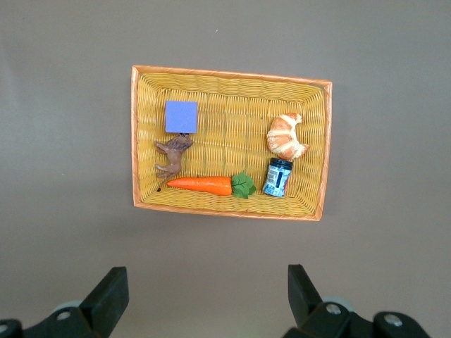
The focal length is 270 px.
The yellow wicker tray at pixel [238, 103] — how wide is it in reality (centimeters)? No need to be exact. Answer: 39 cm
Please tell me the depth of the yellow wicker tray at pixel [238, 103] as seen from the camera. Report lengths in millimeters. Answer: 584 mm
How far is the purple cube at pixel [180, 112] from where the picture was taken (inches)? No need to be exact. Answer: 21 in
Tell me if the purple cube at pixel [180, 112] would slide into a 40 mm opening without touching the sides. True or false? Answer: False
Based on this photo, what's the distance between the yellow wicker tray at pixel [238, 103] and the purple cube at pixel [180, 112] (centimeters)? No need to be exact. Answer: 13 cm
